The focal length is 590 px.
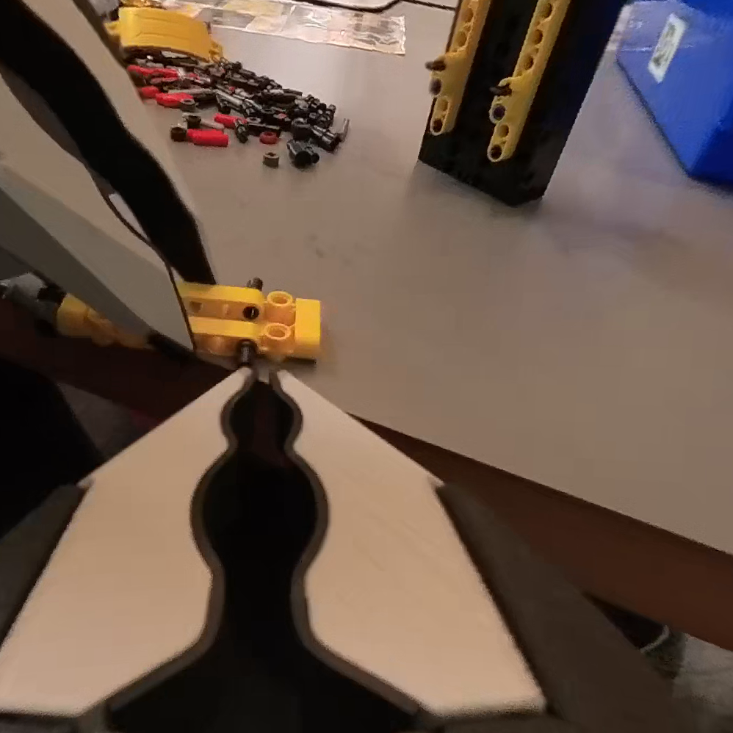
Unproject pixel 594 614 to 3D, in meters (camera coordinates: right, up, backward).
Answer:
(0.028, -0.032, -0.077)

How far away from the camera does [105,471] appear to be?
9.1 cm

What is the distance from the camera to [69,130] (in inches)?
6.00

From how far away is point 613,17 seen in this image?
249mm

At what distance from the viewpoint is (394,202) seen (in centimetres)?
26.3

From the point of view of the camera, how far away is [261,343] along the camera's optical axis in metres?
0.160

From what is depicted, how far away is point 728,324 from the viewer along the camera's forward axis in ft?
0.752

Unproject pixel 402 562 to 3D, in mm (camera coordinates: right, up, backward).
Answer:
(4, -28, -81)

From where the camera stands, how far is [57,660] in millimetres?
60

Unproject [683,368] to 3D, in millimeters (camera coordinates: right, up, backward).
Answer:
(95, -3, -202)

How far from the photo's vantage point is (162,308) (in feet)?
0.470

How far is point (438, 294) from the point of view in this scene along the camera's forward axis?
0.210m
